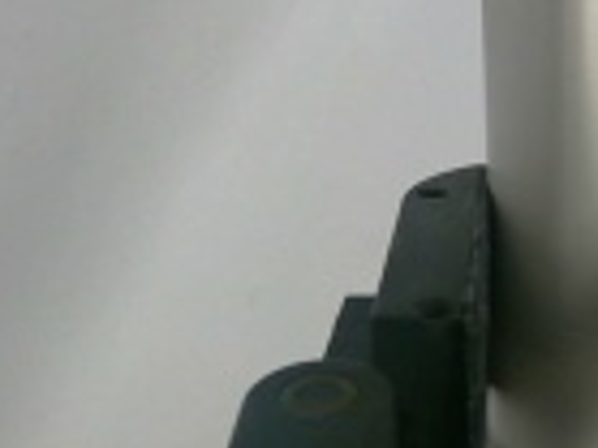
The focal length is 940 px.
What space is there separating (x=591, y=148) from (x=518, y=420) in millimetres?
31

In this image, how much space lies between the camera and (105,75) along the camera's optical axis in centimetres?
21.9

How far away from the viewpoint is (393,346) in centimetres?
6.9

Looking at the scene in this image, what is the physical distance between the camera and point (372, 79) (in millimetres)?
279

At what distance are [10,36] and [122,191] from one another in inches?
1.88

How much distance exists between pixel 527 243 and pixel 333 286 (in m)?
0.227

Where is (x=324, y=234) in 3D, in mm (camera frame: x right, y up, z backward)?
(9, -3, -293)

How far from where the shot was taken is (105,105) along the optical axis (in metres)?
0.222

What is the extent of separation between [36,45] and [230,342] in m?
0.110

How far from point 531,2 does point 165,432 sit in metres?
0.228

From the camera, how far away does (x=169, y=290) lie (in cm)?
26.0

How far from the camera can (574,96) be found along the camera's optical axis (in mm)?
71

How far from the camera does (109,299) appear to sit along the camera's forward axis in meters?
0.246

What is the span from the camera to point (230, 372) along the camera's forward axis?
289 mm

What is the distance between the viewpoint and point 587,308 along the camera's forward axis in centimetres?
8.0

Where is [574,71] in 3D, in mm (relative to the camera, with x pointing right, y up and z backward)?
(21, 12, -70)

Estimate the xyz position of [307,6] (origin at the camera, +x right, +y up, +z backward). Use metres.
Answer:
(0.003, 0.057, -0.250)
